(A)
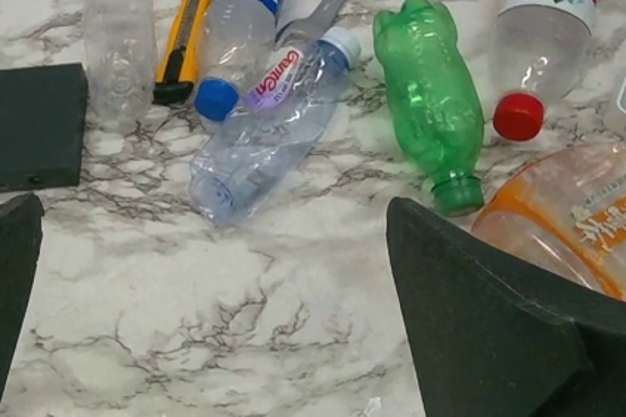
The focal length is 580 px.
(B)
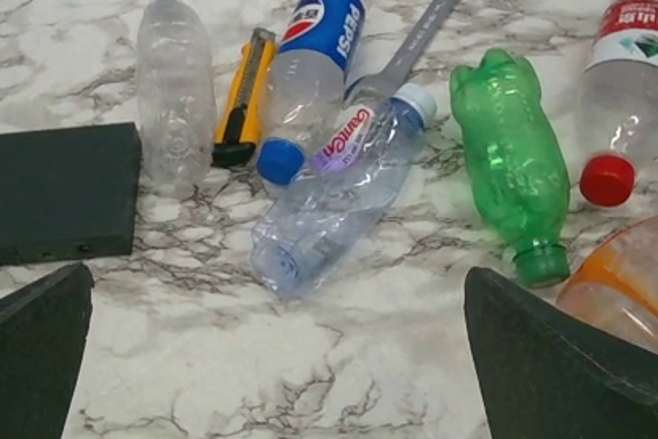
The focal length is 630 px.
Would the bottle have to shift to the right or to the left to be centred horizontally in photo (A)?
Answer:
Left
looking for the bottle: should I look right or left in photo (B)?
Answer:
Right
